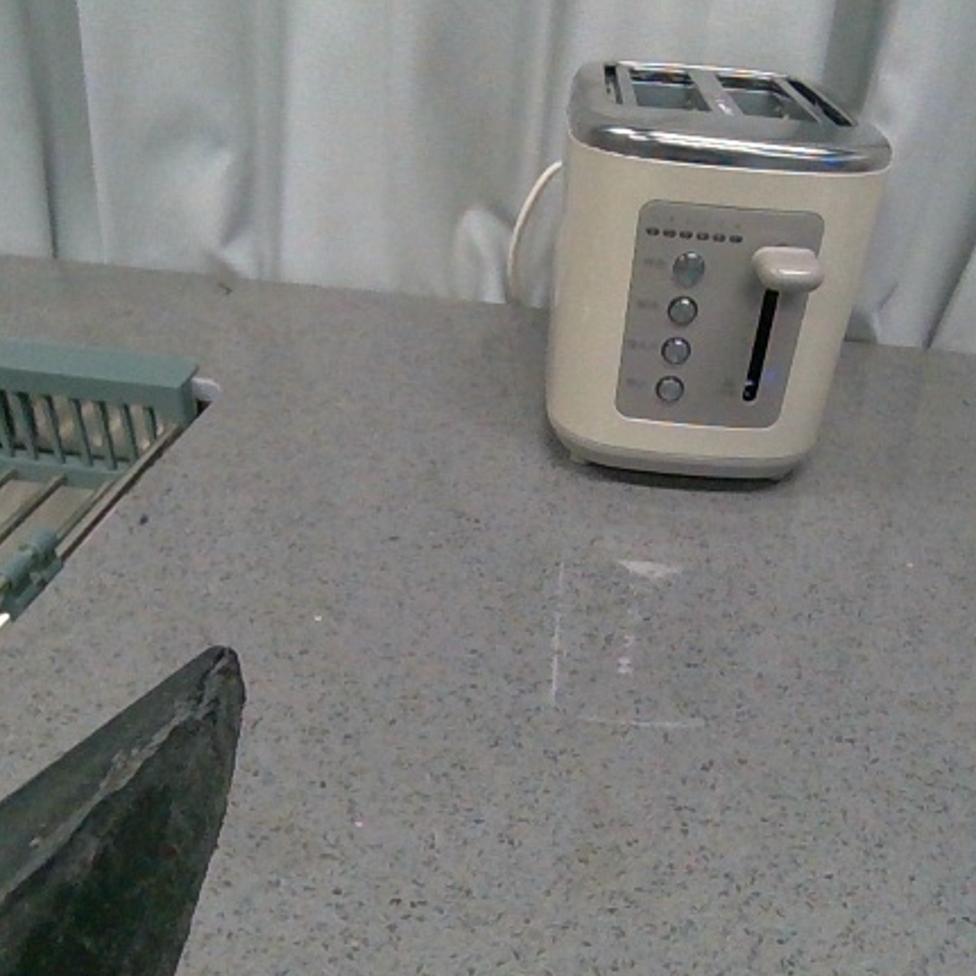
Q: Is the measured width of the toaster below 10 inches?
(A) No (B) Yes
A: B
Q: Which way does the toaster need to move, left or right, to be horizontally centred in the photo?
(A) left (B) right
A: A
